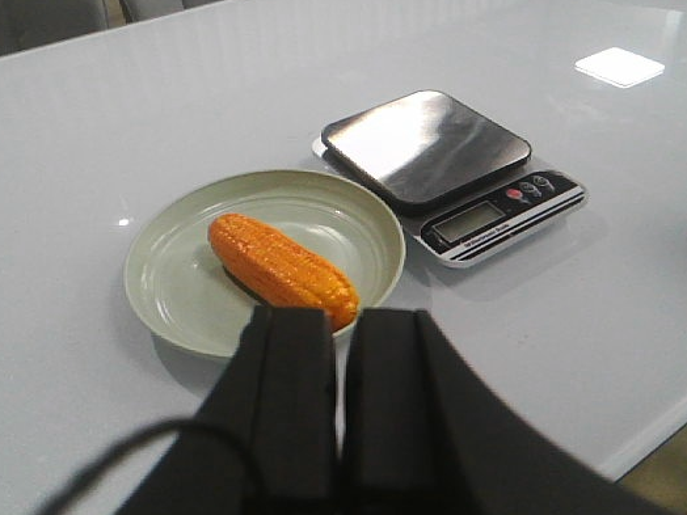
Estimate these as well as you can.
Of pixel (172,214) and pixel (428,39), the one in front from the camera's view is pixel (172,214).
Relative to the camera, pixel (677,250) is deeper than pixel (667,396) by 9.1 centimetres.
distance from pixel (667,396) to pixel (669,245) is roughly 14.1 centimetres
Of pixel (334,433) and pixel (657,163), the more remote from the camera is pixel (657,163).
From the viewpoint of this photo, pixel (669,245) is 48.7 centimetres away.
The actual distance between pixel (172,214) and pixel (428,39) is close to 43.4 centimetres.
